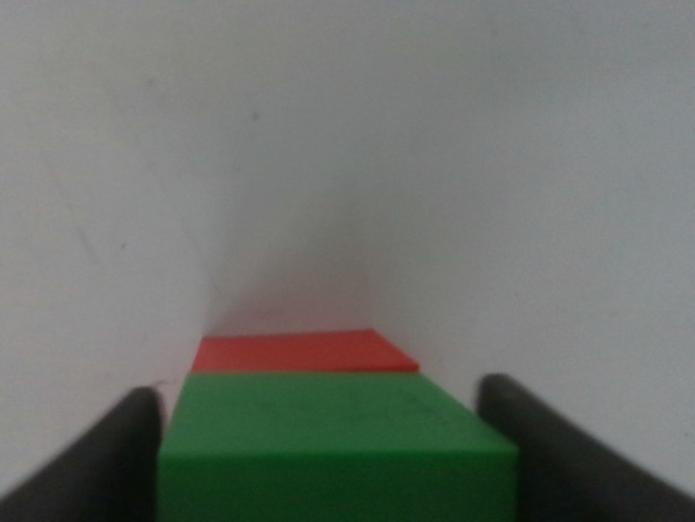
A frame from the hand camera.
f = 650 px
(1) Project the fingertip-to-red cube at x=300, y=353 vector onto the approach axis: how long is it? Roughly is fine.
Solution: ~5 cm
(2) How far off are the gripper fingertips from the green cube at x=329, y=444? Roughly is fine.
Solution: ~2 cm
